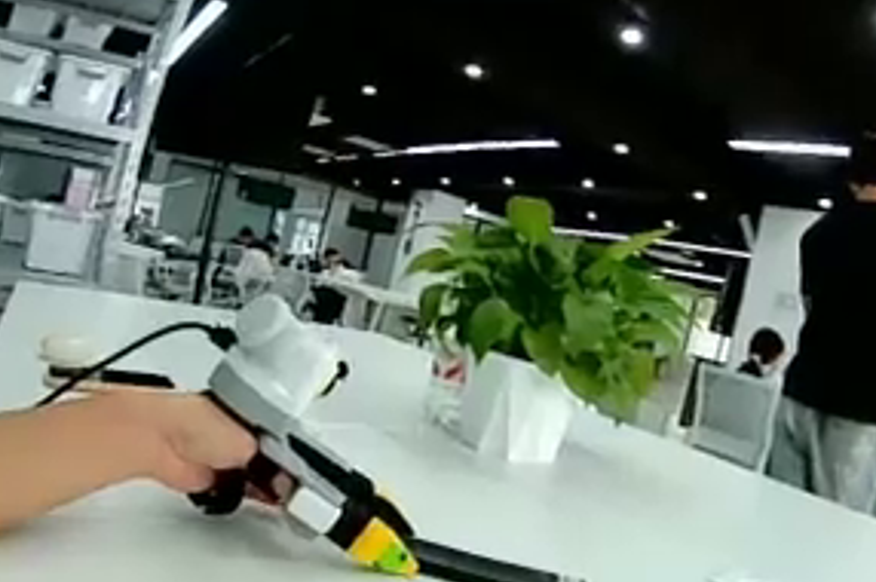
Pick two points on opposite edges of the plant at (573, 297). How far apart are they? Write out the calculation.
True span ≈ 33.1 cm
Endpoints: (446, 245), (681, 342)
Span in the image = √((681 − 446)² + (342 − 245)²) = 254 px
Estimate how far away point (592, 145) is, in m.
5.091
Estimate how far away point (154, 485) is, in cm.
44.4
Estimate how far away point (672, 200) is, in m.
5.251
